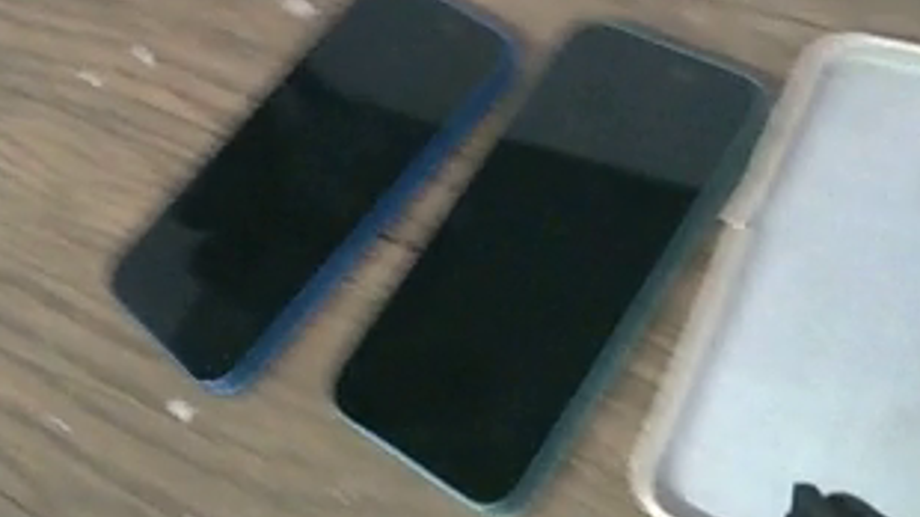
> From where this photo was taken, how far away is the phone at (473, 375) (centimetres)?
Somewhere near 32.5 centimetres.
